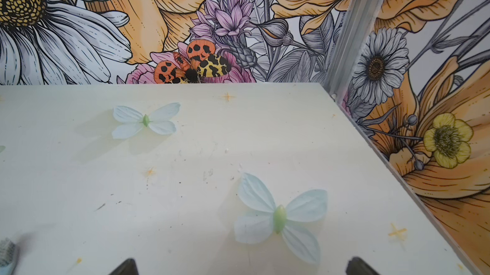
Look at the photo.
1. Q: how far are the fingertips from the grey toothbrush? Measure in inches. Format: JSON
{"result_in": 8.8}
